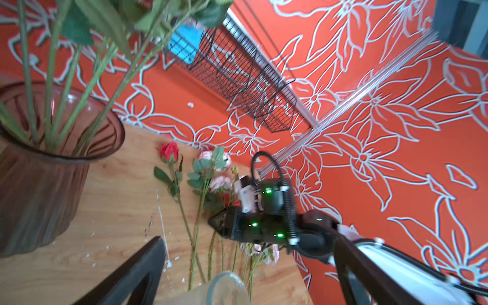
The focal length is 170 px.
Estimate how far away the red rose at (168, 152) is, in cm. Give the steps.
Real size ≈ 5.3 cm
Edges: (160, 154), (178, 150)
Size in pixels = sqrt((178 - 160)^2 + (154 - 150)^2) = 18 px
Distance from the camera = focal length * real size / size in pixels = 170 * 5.3 / 18 = 50.1 cm
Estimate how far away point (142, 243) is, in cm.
35.0
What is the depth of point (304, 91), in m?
0.689
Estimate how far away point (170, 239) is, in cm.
39.2
